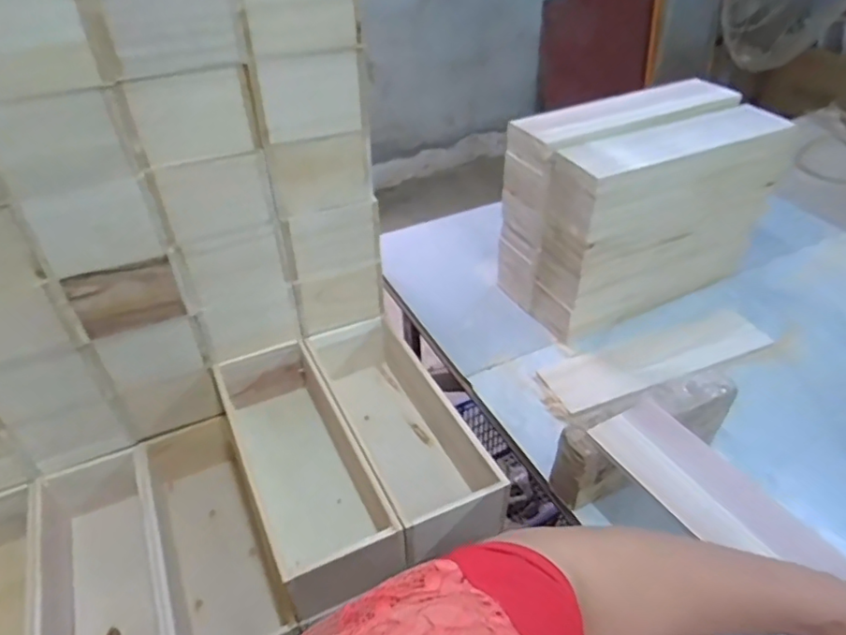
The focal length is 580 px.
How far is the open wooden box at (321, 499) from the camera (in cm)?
72.0
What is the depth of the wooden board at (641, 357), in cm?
81.0
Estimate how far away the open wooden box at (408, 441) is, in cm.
76.9
